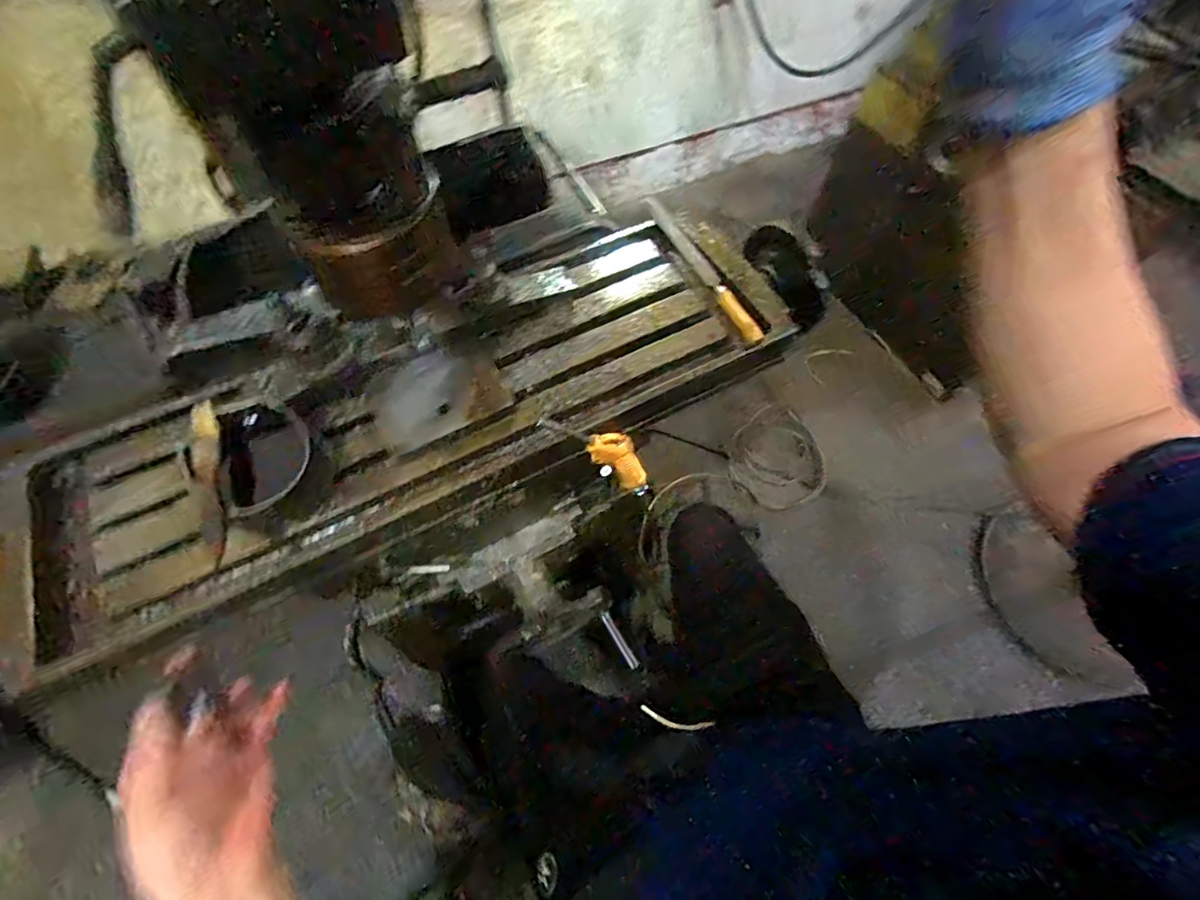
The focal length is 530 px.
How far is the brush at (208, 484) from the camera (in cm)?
44.8
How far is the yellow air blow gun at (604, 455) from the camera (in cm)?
56.7
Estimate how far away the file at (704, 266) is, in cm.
64.6
